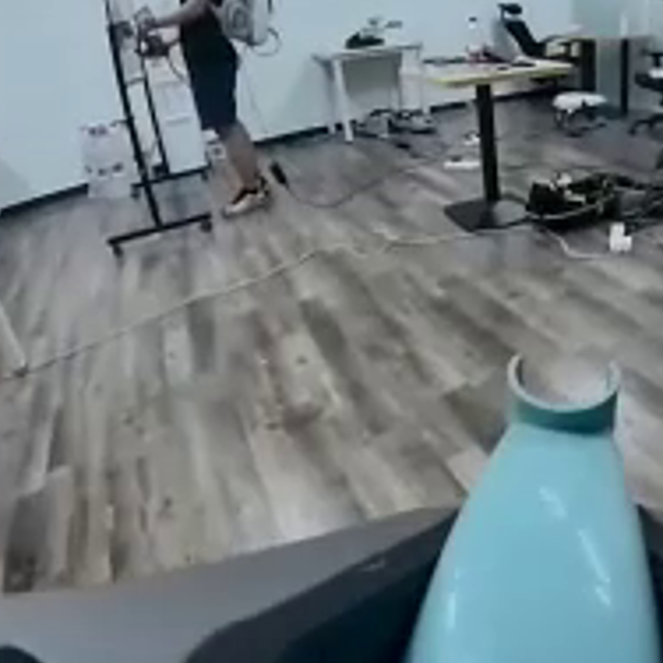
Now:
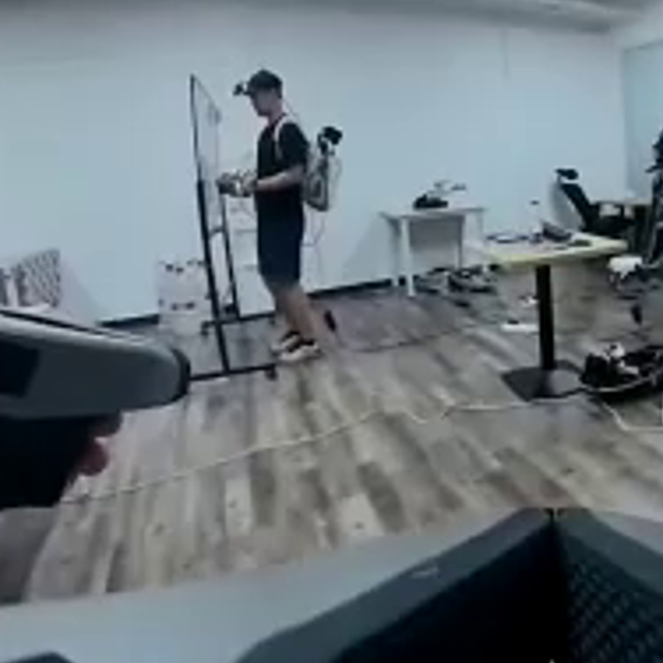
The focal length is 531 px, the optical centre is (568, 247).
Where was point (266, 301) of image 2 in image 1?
[197, 157]
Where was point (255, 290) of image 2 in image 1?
[185, 146]
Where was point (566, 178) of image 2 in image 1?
[509, 13]
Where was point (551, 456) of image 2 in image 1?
[497, 282]
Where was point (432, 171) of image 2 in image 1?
[366, 7]
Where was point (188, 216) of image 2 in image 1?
[103, 69]
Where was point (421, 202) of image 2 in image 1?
[354, 41]
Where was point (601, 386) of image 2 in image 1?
[546, 214]
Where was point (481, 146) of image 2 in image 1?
out of view
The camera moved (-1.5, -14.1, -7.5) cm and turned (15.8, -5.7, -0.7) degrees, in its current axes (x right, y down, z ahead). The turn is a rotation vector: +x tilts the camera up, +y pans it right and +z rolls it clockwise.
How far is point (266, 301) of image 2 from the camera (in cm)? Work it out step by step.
In image 1: (197, 157)
Lens distortion: too large to triangulate
Estimated depth ≈ 420.7 cm
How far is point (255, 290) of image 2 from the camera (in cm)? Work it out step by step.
In image 1: (185, 146)
Lens distortion: too large to triangulate
Estimated depth ≈ 415.7 cm
